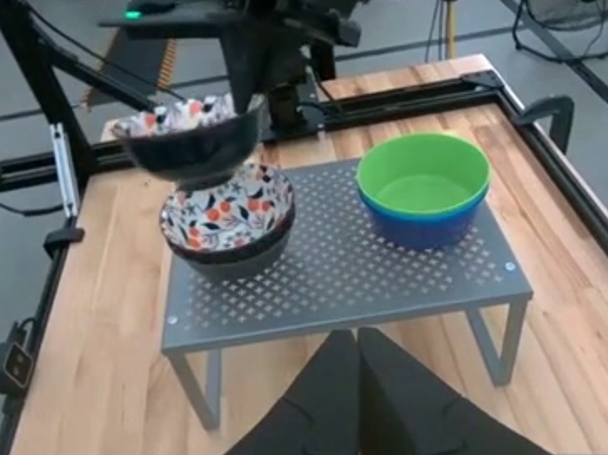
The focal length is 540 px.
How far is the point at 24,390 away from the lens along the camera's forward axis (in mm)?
618

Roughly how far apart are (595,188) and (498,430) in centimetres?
219.9

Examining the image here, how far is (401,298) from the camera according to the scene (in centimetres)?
46.6

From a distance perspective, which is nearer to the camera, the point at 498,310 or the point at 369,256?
the point at 369,256

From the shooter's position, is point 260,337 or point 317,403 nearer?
point 317,403

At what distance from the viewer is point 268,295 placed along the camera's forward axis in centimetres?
48.8

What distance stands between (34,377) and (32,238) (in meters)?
1.72

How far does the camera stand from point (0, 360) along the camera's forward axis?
1.983 ft

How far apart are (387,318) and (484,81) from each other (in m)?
0.68

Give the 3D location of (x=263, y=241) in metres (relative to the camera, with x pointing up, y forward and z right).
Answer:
(-0.012, 0.447, -0.033)

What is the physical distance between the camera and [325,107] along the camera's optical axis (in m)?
0.98

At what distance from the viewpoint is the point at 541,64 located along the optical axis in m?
2.70

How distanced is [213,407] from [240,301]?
0.15 metres

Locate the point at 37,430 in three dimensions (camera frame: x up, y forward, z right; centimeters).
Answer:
(-22.5, 58.5, -29.4)

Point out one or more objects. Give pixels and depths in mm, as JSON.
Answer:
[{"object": "green bowl", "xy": [424, 179], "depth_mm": 527}, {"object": "grey metal box", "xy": [342, 281], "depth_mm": 489}, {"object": "blue bowl", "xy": [424, 221], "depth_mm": 462}]

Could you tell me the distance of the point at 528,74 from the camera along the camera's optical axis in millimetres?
2652

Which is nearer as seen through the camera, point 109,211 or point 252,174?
point 252,174

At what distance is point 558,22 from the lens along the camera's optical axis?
2637mm
